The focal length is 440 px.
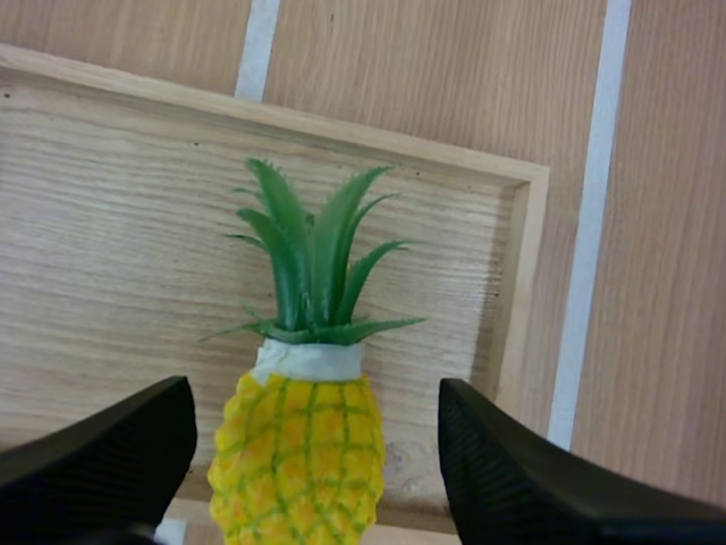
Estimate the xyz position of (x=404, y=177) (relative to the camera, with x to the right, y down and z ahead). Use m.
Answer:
(0.016, -0.042, 0.188)

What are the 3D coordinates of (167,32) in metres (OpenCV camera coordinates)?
(-0.086, -0.106, 0.188)

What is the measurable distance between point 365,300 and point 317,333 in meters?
0.054

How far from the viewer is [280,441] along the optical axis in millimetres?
126

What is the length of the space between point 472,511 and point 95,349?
0.157m

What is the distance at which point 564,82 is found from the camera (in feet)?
0.673

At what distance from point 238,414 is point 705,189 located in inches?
9.20

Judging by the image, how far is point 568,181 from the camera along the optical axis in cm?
20.4

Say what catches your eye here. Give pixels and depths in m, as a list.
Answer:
- pineapple (303, 449): 0.126 m

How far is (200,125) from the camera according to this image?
17.9 centimetres

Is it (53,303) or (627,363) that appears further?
(627,363)

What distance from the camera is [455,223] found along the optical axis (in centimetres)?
18.9

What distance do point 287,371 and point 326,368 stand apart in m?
0.012

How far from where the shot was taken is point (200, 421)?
17.7 centimetres

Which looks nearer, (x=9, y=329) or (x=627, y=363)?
(x=9, y=329)

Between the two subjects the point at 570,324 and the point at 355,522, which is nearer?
the point at 355,522

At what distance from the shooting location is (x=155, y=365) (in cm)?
17.6

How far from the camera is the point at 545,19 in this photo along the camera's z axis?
205mm
